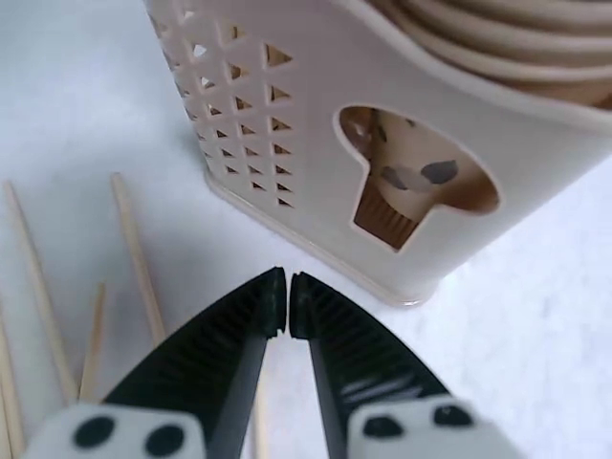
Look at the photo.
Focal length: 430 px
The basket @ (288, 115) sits 13.9 cm from the camera.
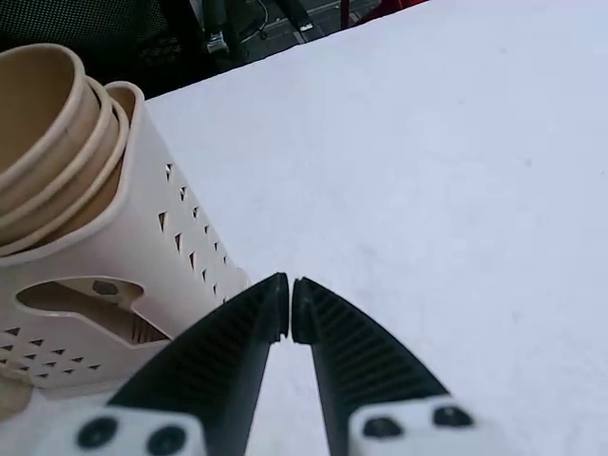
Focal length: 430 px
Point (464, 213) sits 29.0 cm from the camera.
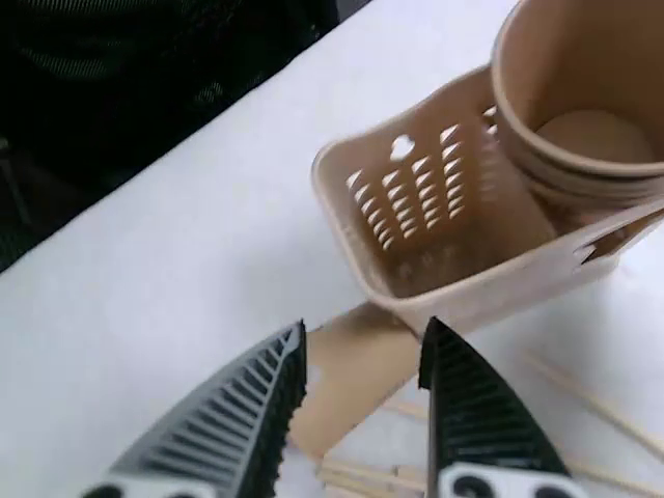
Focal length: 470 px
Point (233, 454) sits 8.8 cm from the camera.
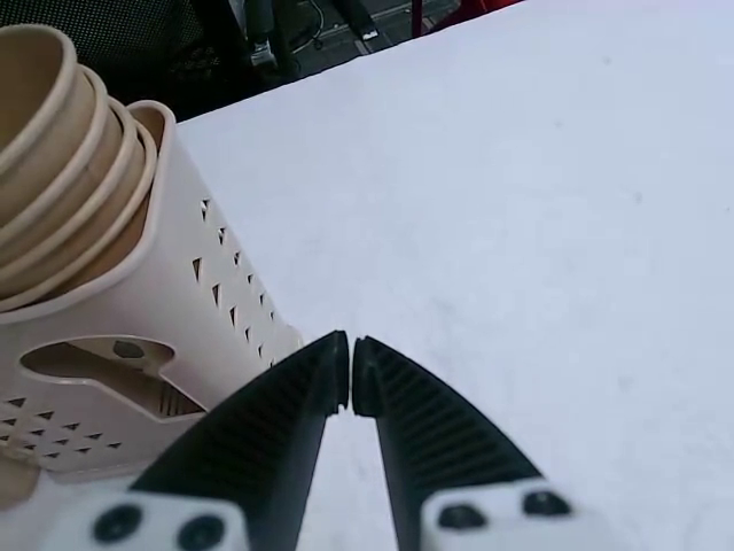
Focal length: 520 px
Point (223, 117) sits 42.2 cm from the camera.
